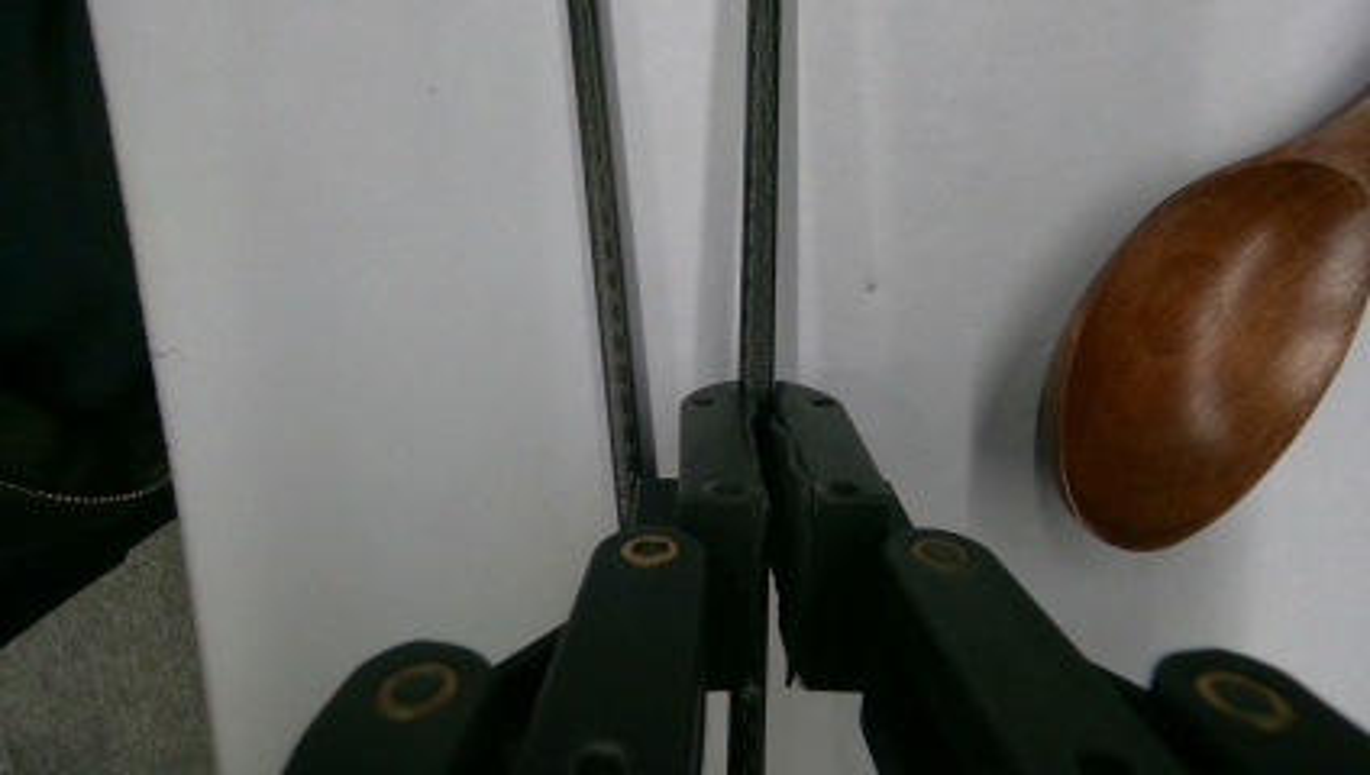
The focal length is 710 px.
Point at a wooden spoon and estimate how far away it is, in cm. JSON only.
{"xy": [1206, 340], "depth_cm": 11.0}
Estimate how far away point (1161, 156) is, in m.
0.111
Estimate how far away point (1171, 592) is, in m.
0.123
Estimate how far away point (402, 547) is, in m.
0.118
